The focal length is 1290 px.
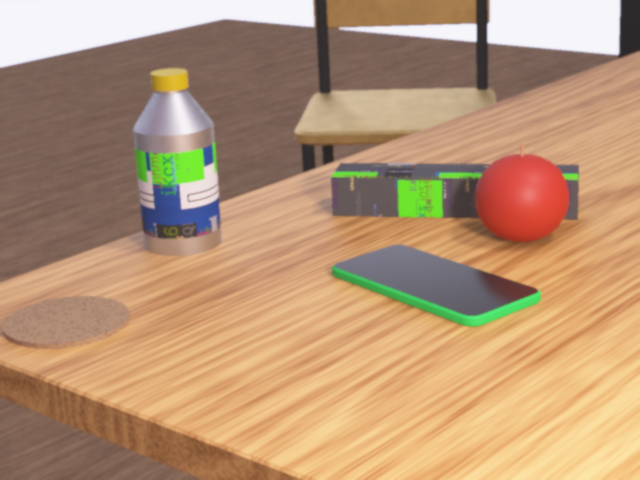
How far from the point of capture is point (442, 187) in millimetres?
1133

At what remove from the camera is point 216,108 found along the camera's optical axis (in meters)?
5.132

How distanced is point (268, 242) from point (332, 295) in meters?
0.142

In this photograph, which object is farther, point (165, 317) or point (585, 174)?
point (585, 174)

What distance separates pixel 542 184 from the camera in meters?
1.034

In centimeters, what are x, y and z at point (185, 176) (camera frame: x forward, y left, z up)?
(105.8, 11.0, 5.2)

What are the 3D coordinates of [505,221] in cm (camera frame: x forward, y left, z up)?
(104.2, -14.9, 1.5)

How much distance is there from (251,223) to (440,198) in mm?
169

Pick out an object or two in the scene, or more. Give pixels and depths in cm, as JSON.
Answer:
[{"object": "coaster", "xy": [66, 322], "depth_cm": 93.9}]

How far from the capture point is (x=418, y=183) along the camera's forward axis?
1137mm

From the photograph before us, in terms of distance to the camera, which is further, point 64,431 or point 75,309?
point 64,431

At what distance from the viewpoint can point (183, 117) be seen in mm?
1052

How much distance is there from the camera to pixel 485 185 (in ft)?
3.450

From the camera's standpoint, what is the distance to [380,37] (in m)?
6.488

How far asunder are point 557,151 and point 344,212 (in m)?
0.292

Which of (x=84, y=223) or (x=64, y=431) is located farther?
(x=84, y=223)

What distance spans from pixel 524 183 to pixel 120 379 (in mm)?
373

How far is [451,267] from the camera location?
99.8cm
